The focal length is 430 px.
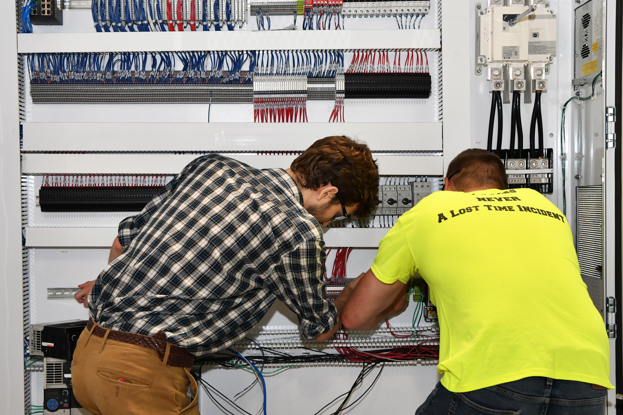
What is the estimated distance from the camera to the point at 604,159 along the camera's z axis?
192 centimetres

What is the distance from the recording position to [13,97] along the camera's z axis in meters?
2.10

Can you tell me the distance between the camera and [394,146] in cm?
209

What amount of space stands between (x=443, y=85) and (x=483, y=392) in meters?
1.45

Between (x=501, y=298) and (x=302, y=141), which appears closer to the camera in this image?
(x=501, y=298)

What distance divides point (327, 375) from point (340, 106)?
55.4 inches

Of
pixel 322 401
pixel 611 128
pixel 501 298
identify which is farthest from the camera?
pixel 322 401

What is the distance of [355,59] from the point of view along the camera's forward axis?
2209mm

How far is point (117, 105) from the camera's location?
224cm

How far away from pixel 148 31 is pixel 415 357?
2.08 meters

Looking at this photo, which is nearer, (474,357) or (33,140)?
(474,357)

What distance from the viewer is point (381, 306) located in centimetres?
151

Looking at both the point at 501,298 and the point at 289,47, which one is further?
the point at 289,47

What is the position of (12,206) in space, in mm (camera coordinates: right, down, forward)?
(-1465, -4, 2096)

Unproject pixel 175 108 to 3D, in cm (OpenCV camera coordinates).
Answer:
(-71, -51, 223)

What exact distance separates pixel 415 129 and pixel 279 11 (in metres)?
0.91

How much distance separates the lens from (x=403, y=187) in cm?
214

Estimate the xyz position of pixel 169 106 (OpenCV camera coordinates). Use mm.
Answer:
(-741, -526, 2236)

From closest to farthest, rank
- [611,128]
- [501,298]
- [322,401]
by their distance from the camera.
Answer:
[501,298] < [611,128] < [322,401]

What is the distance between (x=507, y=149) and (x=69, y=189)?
221 centimetres

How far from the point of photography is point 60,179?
221 cm

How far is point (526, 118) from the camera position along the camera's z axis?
2221 millimetres

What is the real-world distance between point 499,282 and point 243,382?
5.18 ft
